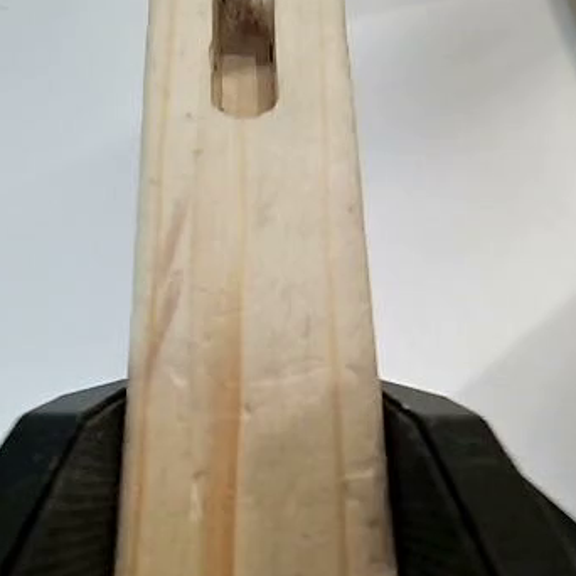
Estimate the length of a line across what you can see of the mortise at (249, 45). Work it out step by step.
Real size: about 1.3 cm
Opposite edges: (211, 47), (273, 45)
Size in pixels = sqrt((273 - 211)^2 + (47 - 45)^2) = 62 px
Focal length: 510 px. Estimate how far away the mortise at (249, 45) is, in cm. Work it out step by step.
Distance = focal length * real size / size in pixels = 510 * 1.3 / 62 = 10.7 cm
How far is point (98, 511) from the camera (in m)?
0.073
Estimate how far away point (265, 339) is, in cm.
8.4
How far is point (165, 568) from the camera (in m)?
0.072
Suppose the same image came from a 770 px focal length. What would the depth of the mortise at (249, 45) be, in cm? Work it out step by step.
Distance = focal length * real size / size in pixels = 770 * 1.3 / 62 = 16.1 cm
